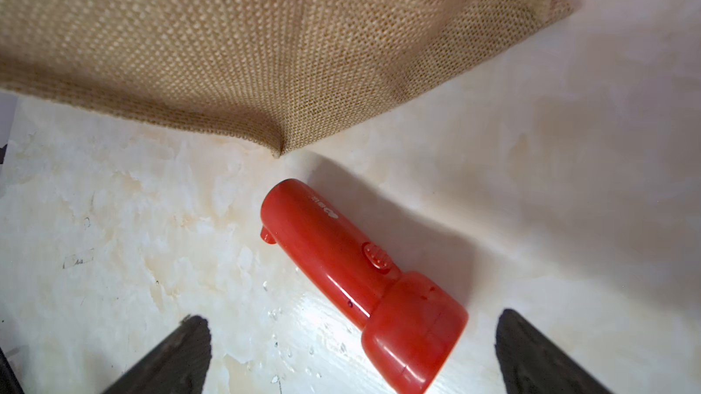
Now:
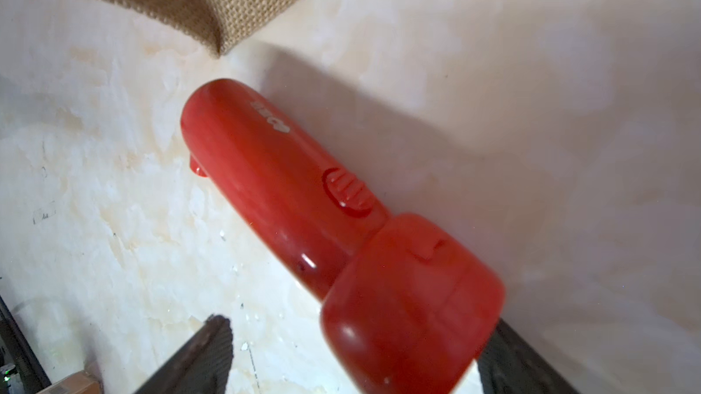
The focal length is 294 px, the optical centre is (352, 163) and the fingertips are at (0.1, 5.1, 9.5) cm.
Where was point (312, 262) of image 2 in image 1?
[355, 302]
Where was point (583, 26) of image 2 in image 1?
[505, 177]
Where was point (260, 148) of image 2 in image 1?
[320, 229]
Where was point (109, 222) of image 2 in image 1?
[153, 271]
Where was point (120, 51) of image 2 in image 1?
[191, 137]
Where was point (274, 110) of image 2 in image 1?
[325, 202]
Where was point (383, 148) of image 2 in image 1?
[394, 229]
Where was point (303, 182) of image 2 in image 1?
[348, 250]
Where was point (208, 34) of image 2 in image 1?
[275, 144]
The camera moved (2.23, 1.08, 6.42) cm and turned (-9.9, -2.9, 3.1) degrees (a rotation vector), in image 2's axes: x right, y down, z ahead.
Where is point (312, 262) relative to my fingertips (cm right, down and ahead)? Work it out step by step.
Match in image 1: (355, 302)
Lens distortion: small
With the camera's turn undone = (355, 302) rotated by (9.9, 2.9, -3.1) degrees = (375, 244)
Shift in x = 375 - 312 = 63 px
Pixels from centre = 375 - 352 = 23 px
Depth = (focal length * move right - pixels from centre * move ahead) / shift = (294 * 2.23 - 23 * 6.42) / 63 = (655.62 - 147.66) / 63 = 507.96 / 63 = 8.1 cm
Right of the camera ≈ -1.1 cm
Down from the camera ≈ 2.5 cm
Offset = (right, down, depth) - fingertips = (-1.1, 2.5, 8.1) - (0.1, 5.1, 9.5) = (-1.2, -2.6, -1.4) cm
Between the fingers? no
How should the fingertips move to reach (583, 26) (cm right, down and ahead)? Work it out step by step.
Match in image 1: (505, 177)
Lens distortion: small, but non-square pixels can throw off triangulation
Depth by eye ≈ 7.8 cm
Right of the camera ≈ 6.1 cm
Down from the camera ≈ -3.4 cm
Offset = (right, down, depth) - fingertips = (6.1, -3.4, 7.8) - (0.1, 5.1, 9.5) = (6.0, -8.5, -1.7) cm
Between the fingers? no
